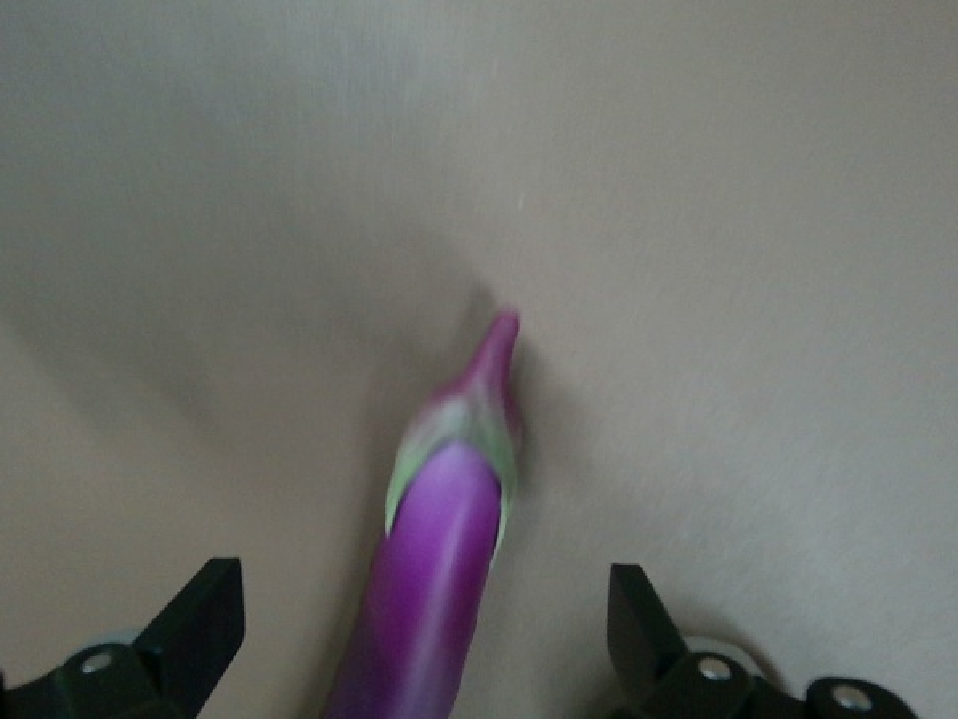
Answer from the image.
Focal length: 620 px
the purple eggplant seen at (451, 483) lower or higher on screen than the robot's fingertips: higher
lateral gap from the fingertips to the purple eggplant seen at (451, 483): right: 0.7 cm
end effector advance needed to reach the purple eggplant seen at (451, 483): 0.5 cm
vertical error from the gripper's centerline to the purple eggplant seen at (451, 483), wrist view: up: 3.0 cm
